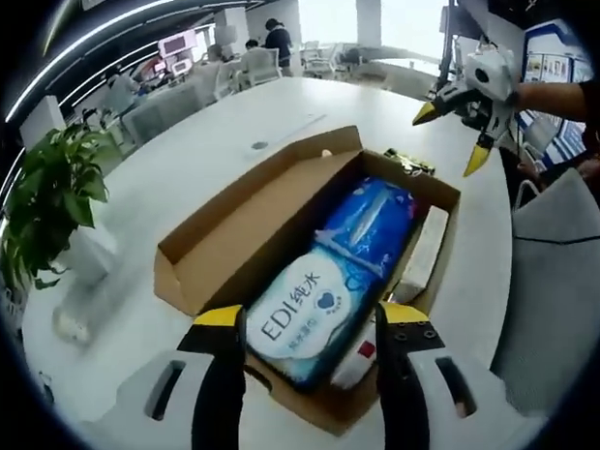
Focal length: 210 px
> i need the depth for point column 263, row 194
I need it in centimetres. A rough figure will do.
33
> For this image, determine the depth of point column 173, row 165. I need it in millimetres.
479
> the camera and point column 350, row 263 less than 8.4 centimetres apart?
no
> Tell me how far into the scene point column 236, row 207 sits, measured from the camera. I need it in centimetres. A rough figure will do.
32
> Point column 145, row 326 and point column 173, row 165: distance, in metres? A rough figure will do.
0.43
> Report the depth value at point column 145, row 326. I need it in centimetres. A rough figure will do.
22
